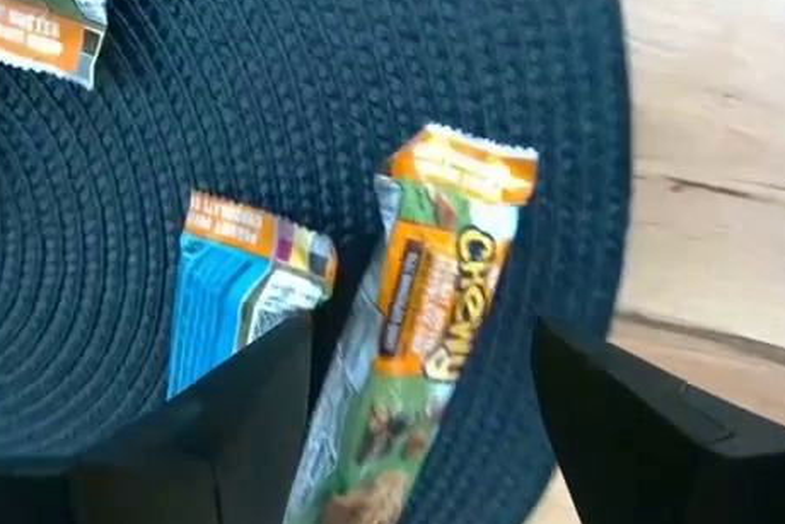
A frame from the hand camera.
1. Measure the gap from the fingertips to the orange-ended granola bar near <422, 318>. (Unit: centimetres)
0.4
